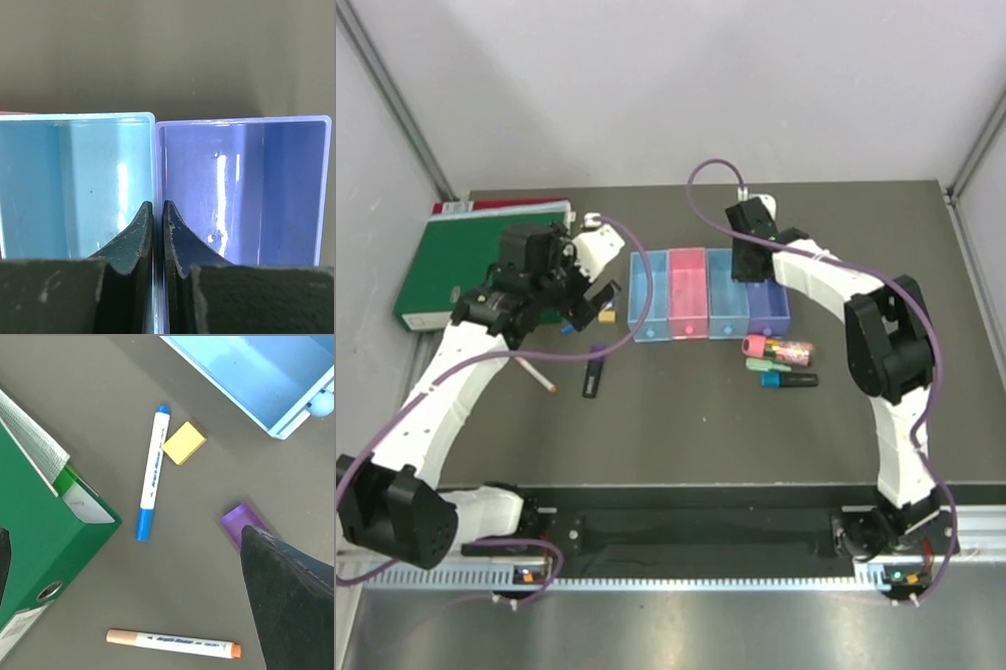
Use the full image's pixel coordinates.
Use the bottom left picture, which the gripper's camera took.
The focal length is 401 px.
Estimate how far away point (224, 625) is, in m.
0.342
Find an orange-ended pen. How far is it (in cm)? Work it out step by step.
Position in the image: (173, 643)
Edges: (106, 636), (241, 651)
Span in the image = sqrt((241 - 106)**2 + (651 - 636)**2) = 136 px
Physical span ~ 12.4 cm
Distance from the camera = focal length * physical span / span in the image = 401 * 12.4 / 136 = 36.6 cm
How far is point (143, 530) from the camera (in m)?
0.363
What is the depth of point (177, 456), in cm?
34.6
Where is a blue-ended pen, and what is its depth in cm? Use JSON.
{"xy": [150, 473], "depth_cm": 35.9}
